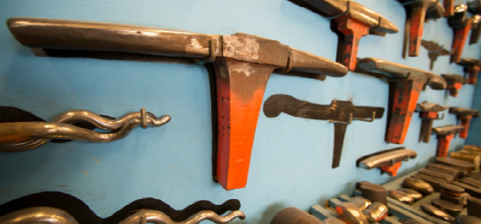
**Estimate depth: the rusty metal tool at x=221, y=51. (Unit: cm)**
29.1 cm.

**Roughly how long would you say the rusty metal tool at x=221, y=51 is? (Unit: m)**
0.440 m.

